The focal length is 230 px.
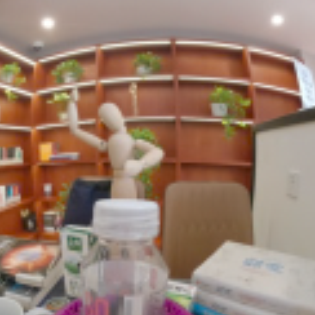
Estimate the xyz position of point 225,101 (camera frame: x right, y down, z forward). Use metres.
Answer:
(0.680, -0.567, 2.116)

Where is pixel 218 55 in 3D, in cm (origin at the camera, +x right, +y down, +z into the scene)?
(72.4, -119.3, 232.7)

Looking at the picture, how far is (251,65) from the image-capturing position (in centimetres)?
227.0

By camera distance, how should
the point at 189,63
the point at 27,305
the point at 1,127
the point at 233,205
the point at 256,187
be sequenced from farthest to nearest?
the point at 189,63 > the point at 1,127 > the point at 256,187 > the point at 233,205 > the point at 27,305

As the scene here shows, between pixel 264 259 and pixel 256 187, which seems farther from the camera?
pixel 256 187

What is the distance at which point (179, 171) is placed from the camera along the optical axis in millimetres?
2255

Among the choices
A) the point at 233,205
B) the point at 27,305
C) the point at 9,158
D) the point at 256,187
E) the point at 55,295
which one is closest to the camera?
the point at 27,305

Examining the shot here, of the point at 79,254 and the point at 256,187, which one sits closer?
the point at 79,254

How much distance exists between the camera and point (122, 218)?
0.098m

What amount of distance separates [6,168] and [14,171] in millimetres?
147

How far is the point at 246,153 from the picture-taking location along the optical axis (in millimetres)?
2301

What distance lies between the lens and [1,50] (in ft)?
5.709

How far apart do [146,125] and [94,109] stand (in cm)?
61.2

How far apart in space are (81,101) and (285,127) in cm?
221.2

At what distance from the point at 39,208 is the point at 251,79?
2811mm

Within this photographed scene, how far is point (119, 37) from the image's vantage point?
2328mm

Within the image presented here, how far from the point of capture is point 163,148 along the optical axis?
2.390 metres

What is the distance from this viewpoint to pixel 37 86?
2.347 meters

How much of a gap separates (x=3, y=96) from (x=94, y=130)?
114.8 cm

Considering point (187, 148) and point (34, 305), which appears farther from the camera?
point (187, 148)

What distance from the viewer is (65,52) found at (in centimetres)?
228.8

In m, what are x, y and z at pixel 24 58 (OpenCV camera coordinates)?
(-1.441, -1.259, 2.107)

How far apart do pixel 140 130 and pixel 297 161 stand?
1665mm
